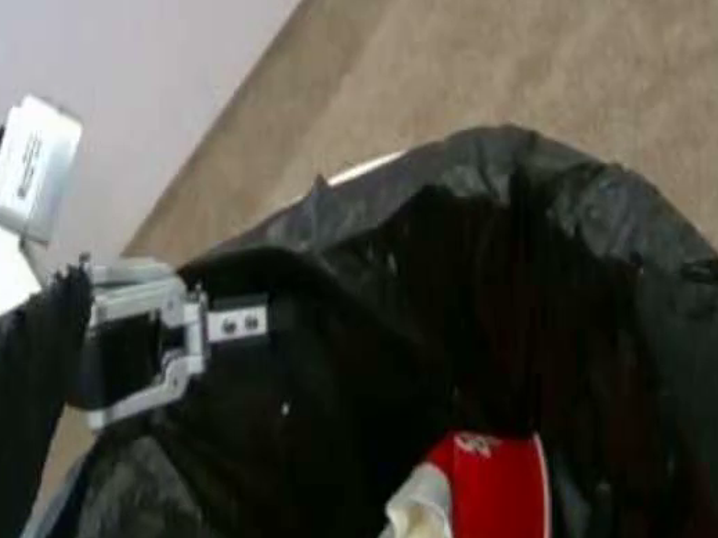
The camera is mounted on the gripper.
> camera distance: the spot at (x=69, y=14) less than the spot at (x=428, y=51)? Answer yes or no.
yes
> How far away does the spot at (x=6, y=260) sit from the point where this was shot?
22.7cm
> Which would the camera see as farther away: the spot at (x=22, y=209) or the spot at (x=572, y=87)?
the spot at (x=572, y=87)
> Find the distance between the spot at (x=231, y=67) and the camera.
90.6cm
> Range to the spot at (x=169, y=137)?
84.7cm
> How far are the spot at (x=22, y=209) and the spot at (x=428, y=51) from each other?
78.8cm
